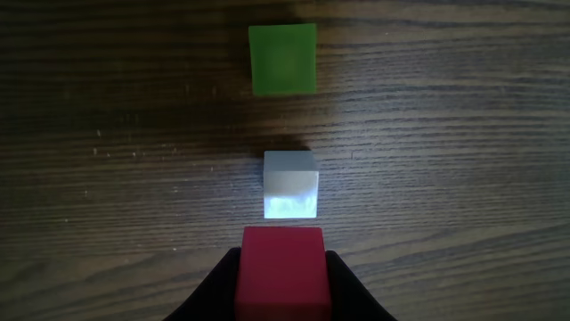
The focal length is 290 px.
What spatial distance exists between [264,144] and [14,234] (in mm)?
160

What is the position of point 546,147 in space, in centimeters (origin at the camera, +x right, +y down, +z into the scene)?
(15.1, -0.8, 16.1)

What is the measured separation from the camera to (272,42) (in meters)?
0.111

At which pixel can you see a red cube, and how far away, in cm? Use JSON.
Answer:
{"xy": [282, 277], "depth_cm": 7.8}

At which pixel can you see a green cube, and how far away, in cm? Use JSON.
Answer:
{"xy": [282, 59], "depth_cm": 11.3}

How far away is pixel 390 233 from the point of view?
0.590ft

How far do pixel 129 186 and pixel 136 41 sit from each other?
78 mm

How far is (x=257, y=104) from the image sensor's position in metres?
0.147

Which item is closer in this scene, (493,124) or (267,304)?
(267,304)

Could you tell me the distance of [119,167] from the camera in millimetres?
157

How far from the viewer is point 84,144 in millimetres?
152

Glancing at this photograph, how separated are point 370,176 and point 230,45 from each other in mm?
102

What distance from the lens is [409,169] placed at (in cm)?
16.4

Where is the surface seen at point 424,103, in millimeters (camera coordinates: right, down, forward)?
(76, -30, 150)

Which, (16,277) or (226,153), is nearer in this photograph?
(226,153)

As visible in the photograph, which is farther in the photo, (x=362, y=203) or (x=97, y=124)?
(x=362, y=203)

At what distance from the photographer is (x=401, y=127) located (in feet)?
0.506

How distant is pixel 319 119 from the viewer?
0.495 feet

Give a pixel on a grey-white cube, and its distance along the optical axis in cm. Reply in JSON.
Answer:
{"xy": [289, 185], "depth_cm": 13.6}

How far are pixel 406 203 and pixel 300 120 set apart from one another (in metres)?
0.083
